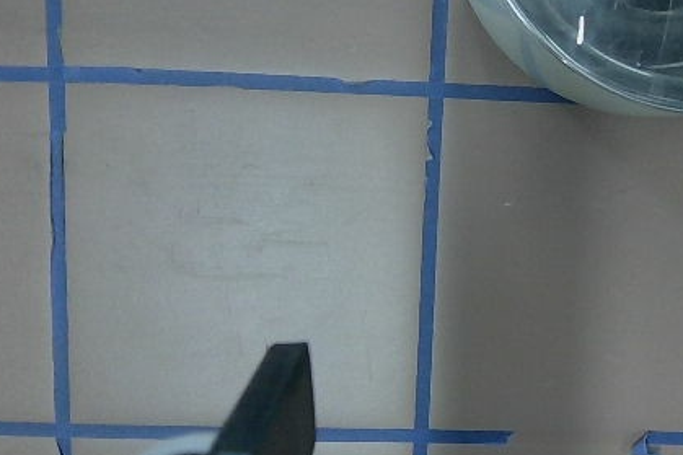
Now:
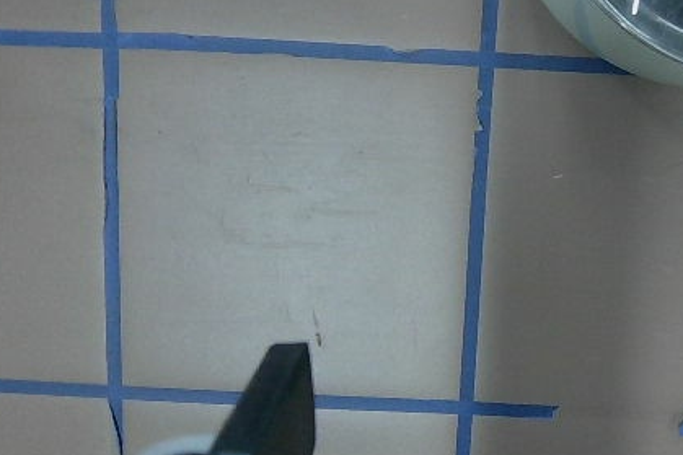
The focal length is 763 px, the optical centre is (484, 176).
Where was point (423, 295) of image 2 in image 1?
[376, 325]
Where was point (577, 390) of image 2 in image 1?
[531, 415]
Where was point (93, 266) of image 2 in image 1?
[39, 302]
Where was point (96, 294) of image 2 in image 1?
[43, 331]
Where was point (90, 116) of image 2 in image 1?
[36, 151]
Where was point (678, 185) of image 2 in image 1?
[626, 210]
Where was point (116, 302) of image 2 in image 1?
[63, 338]
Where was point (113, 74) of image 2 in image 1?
[59, 108]
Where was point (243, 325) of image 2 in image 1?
[194, 359]
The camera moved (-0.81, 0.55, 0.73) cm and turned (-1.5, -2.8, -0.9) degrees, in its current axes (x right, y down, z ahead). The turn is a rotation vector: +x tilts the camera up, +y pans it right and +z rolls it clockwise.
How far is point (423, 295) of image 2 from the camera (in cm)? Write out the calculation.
Same point in image 1: (376, 325)
Lens distortion: small
Corrected for the turn = (376, 325) rotated by (1.5, 2.8, 0.9) degrees = (412, 302)
Shift in x = 412 − 423 = -11 px
Pixels from centre = 412 − 484 = -72 px
Depth = (focal length × move right − pixels from centre × move ahead) / shift = (763 × (-0.81) − (-72) × 0.73) / (-11) = (-618.03 − (-52.56)) / (-11) = -565.47 / (-11) = 51.4 cm
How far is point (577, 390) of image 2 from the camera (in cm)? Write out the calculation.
Same point in image 1: (531, 415)
Lens distortion: small
Corrected for the turn = (531, 415) rotated by (1.5, 2.8, 0.9) degrees = (564, 395)
Shift in x = 564 − 577 = -13 px
Pixels from centre = 564 − 484 = 80 px
Depth = (focal length × move right − pixels from centre × move ahead) / shift = (763 × (-0.81) − 80 × 0.73) / (-13) = (-618.03 − 58.4) / (-13) = -676.43 / (-13) = 52.0 cm
